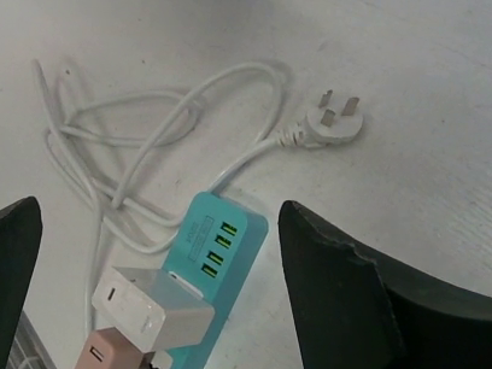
what side of the gripper is the teal power strip on, horizontally speaking, in this image?
A) right
B) left

A)

Is the pink adapter inside the sphere of radius 10 cm centered on the gripper fingertips?
A) Yes
B) No

B)

If the robot picked up the pink adapter, which way would it have to carry it in the image to reach the teal power strip, down or up?
A) up
B) down

A)

